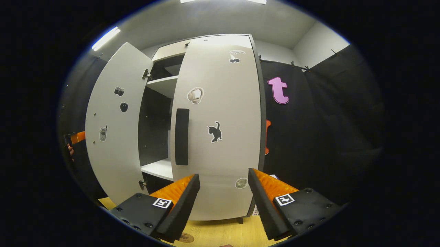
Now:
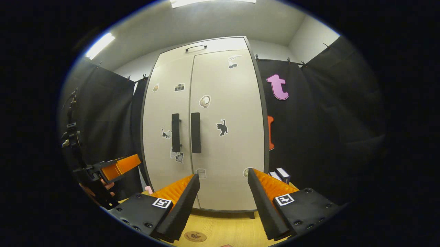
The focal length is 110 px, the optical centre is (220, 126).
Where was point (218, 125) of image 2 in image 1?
[211, 128]
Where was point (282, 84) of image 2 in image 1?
[283, 88]
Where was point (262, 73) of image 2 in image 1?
[264, 74]
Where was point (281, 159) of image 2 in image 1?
[275, 166]
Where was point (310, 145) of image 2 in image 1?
[306, 152]
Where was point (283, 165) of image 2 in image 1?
[277, 172]
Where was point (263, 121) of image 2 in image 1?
[261, 123]
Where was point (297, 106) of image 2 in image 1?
[297, 112]
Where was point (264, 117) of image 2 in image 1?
[262, 118]
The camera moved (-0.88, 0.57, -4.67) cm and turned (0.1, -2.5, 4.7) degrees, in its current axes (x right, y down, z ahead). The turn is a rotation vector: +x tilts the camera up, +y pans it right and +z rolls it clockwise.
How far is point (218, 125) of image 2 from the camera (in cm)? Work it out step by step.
Same point in image 1: (211, 128)
Lens distortion: small
Corrected for the turn = (211, 128) rotated by (-0.1, 2.5, -4.7) degrees = (216, 129)
Shift in y = 129 - 125 = 4 px, too small to triangulate
Depth ~ 35.5 cm
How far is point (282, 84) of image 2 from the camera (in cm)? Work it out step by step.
Same point in image 1: (283, 88)
Lens distortion: too large to triangulate
Depth ~ 80.5 cm
